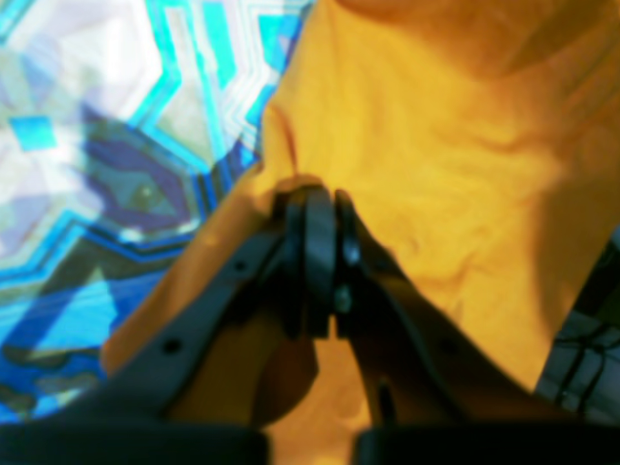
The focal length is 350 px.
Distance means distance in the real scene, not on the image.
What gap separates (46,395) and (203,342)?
0.246 ft

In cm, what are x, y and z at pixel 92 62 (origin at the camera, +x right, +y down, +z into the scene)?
(-5.3, -4.2, 8.8)

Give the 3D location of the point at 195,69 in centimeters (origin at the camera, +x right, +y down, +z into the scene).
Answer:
(-3.1, -4.5, 9.8)

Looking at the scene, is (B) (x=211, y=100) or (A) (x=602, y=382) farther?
(A) (x=602, y=382)

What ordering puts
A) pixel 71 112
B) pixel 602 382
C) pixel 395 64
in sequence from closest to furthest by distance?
pixel 71 112
pixel 395 64
pixel 602 382

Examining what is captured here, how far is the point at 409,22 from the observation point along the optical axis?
4.29 inches

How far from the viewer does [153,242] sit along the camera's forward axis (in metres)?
0.105

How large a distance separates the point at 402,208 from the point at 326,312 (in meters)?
0.054

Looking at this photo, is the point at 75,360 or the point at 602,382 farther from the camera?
the point at 602,382

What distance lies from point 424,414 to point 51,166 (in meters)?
0.103

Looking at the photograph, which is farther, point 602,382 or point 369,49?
point 602,382

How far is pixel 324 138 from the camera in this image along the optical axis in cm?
11.0

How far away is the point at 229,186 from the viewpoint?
106mm

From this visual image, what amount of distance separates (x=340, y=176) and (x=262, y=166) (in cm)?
2.6

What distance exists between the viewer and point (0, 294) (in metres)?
0.092

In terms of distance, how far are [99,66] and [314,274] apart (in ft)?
0.245

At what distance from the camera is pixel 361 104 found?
11.2cm

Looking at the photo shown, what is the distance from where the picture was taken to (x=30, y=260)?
0.307 ft

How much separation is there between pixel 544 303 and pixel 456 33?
0.390 feet

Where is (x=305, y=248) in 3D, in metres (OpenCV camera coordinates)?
(-0.001, 0.004, 0.091)

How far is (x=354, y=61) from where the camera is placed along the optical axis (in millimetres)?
106

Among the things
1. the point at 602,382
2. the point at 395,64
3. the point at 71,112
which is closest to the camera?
the point at 71,112

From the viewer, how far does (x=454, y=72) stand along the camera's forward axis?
0.387 feet
